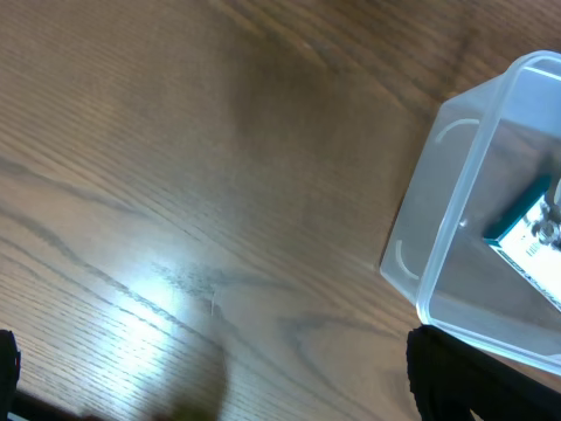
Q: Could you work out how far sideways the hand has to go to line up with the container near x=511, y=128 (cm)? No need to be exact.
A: right by 25 cm
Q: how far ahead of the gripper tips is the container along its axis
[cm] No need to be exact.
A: approximately 25 cm
